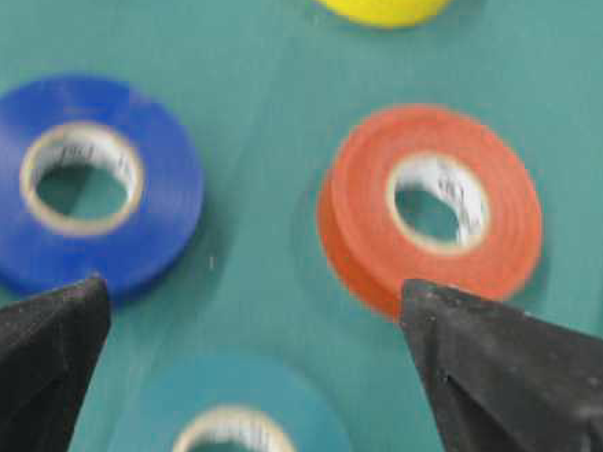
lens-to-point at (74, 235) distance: 0.26 m
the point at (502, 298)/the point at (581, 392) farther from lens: the point at (502, 298)
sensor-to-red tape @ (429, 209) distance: 0.32 m
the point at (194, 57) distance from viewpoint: 0.32 m
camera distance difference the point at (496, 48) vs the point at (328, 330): 0.07 m
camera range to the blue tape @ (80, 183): 0.29 m
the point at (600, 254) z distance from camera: 0.33 m
